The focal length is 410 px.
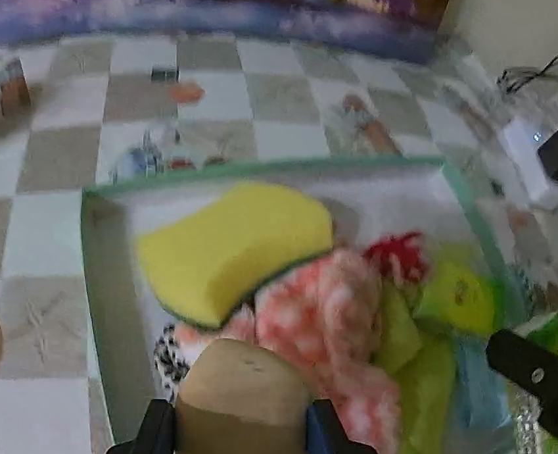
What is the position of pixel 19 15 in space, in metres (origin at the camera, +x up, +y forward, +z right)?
(0.241, 0.320, -0.257)

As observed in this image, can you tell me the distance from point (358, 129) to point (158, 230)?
0.708 ft

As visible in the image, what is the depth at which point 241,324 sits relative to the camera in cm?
19.1

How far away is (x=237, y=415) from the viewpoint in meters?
0.103

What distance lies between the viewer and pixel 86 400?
192 mm

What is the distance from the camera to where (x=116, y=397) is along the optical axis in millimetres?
187

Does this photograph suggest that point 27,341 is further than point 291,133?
No

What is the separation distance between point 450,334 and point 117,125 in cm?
29.3

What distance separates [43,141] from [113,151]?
0.205ft

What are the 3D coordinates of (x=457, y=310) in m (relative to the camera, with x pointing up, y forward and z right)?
(-0.050, 0.245, 0.119)

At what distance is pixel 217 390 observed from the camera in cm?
10.7

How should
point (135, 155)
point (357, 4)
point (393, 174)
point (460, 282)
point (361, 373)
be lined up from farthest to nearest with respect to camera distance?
point (357, 4) > point (393, 174) > point (135, 155) > point (460, 282) > point (361, 373)

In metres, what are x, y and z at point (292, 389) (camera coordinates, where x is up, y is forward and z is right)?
(-0.047, 0.112, 0.005)

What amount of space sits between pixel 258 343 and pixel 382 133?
0.821 feet

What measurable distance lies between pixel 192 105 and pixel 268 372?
0.884 feet

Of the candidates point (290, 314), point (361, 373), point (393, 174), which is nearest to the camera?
point (361, 373)

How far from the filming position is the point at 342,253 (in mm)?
218

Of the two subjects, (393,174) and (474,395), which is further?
(393,174)

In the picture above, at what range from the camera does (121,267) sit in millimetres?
235

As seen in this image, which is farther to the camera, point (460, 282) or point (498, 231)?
point (498, 231)

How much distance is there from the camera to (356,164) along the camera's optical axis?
0.302 metres

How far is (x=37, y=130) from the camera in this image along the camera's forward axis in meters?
0.282

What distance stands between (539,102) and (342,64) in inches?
16.08
